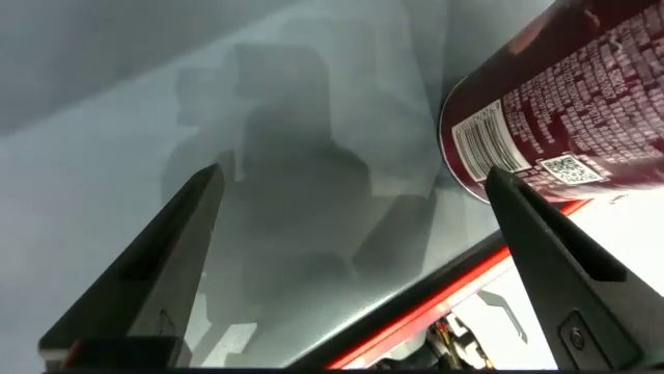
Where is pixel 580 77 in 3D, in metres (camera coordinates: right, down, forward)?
(0.064, -0.030, 0.086)

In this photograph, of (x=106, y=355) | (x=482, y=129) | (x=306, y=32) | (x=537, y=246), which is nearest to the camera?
(x=106, y=355)

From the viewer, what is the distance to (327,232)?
0.141 meters

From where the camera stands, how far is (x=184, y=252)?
93 mm

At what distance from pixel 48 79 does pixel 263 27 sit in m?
0.090

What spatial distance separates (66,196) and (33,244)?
21 mm

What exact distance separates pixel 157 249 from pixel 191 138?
6.5 cm

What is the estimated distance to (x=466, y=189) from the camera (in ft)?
0.484

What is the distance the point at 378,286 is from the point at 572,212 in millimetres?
97

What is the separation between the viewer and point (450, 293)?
5.58 inches

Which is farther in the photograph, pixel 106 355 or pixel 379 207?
pixel 379 207

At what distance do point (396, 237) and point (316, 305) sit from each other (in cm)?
4.3

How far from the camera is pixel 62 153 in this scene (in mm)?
134

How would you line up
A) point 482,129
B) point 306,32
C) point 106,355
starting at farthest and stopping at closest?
point 306,32, point 482,129, point 106,355

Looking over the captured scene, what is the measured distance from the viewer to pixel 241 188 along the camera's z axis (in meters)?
0.140

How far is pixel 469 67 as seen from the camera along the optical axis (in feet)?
0.509

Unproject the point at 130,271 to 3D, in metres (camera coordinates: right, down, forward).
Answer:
(-0.048, 0.019, 0.081)

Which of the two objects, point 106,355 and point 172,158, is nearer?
point 106,355

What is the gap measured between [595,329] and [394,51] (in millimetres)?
126

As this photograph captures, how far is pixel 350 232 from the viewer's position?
14.2 centimetres

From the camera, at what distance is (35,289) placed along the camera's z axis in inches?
4.99

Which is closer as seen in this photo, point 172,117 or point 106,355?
point 106,355

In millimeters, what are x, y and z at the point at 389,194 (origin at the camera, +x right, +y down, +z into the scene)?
(25, 0, 145)
